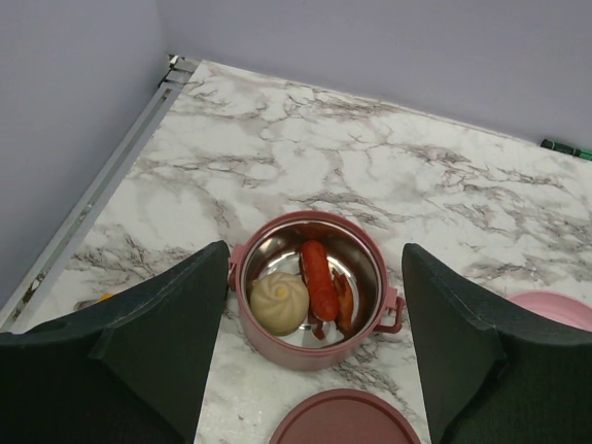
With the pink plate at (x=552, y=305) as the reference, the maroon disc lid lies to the left in the picture.
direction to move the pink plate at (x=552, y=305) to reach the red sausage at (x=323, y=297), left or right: left
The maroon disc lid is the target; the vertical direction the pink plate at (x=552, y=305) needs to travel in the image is down.
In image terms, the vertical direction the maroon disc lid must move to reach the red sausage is up.
